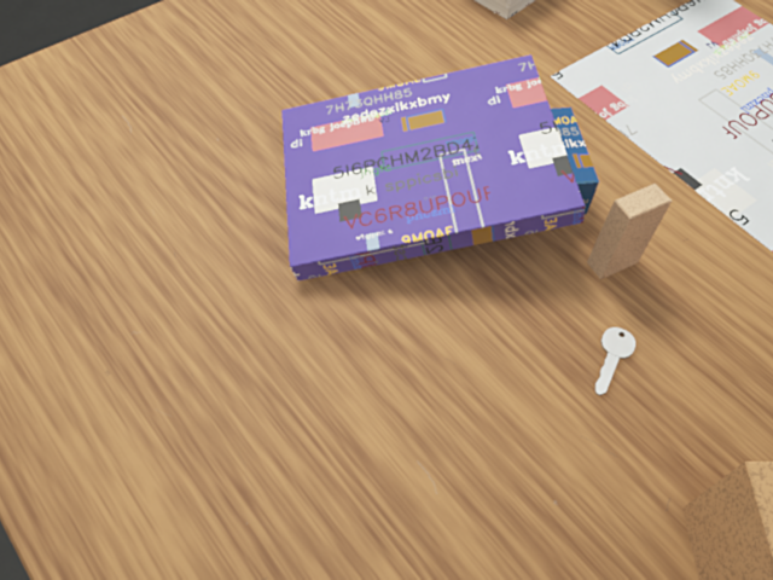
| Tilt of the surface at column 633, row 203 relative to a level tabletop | 0° |
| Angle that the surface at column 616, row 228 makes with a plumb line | 0° |
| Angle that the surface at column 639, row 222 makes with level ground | 90° |
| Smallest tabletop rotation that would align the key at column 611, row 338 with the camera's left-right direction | 62° |
